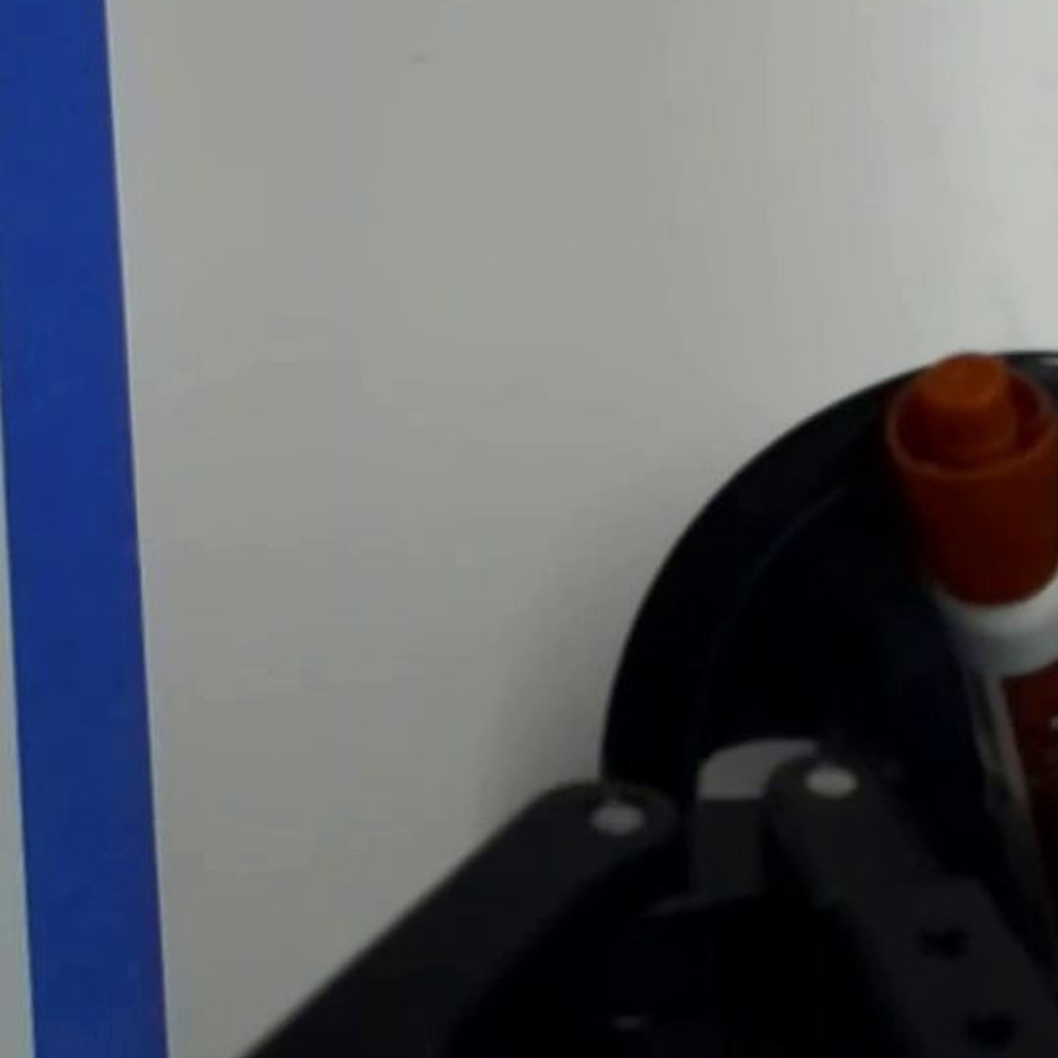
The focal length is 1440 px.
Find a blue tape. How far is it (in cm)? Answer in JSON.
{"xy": [97, 737], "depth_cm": 26.0}
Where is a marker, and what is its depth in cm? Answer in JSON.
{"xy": [978, 432], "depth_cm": 15.0}
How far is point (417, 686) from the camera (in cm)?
25.9
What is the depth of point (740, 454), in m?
0.260
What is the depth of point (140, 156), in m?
0.266
